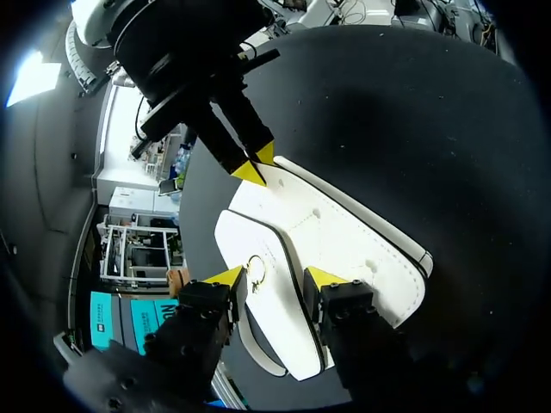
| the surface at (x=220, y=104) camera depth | 12.3 centimetres |
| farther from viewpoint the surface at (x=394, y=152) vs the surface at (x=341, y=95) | the surface at (x=341, y=95) |
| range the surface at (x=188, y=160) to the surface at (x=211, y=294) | 377.9 centimetres |
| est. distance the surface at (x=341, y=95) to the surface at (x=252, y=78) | 23.5 centimetres |
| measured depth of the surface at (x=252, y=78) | 29.8 centimetres |
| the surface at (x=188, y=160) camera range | 331.1 centimetres |
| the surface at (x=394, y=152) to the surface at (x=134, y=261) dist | 353.4 centimetres |
